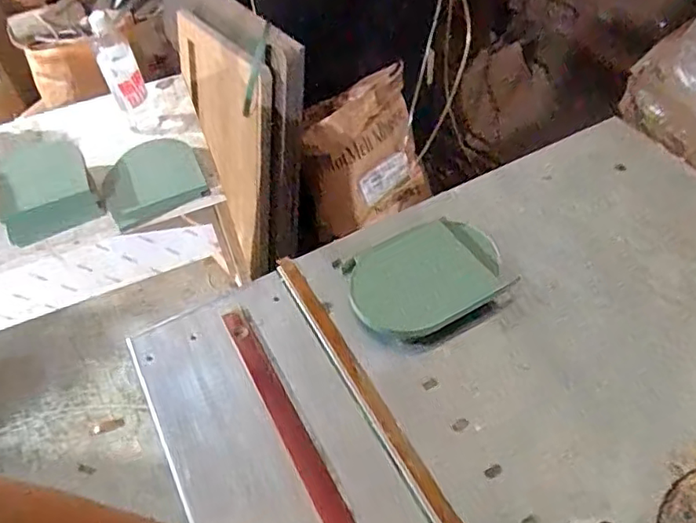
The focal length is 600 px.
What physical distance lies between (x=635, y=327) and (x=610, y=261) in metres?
0.109

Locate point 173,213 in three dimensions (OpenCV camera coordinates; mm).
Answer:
(-308, -83, 1060)

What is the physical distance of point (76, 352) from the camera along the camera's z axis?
179.8cm

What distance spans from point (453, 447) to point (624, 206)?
45.0cm

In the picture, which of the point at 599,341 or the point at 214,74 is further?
the point at 214,74

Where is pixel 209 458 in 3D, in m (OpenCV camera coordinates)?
(-0.165, 0.234, 0.718)

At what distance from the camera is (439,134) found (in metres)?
1.714

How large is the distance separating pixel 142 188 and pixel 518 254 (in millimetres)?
666

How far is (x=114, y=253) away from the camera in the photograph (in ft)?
4.414

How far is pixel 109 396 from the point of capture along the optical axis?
1.719 metres

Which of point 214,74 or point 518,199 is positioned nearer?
point 518,199

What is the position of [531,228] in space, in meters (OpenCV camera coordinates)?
(0.265, -0.048, 0.869)

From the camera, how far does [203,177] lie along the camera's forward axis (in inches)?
43.05

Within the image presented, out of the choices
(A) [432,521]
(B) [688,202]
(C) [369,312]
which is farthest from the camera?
(B) [688,202]

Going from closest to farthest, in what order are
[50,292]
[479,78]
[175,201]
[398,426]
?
[398,426], [175,201], [50,292], [479,78]

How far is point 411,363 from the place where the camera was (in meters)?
0.742

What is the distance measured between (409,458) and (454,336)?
175 mm

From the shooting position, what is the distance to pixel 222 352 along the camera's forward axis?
0.776 m

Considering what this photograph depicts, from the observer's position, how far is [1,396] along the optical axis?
5.652ft

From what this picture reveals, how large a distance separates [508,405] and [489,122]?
5.820 ft

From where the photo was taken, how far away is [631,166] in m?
0.931

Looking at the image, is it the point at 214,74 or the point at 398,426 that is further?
the point at 214,74

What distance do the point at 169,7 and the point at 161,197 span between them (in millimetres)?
993
